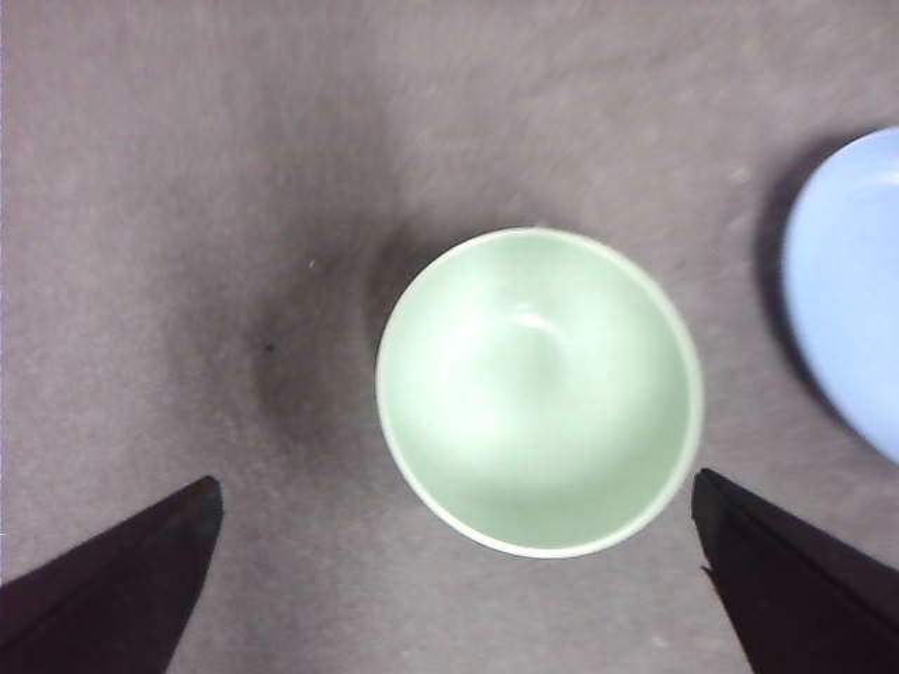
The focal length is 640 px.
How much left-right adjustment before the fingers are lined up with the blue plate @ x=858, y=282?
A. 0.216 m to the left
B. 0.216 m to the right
B
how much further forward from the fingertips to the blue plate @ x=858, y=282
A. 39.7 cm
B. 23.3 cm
B
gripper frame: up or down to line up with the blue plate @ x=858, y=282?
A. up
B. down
B
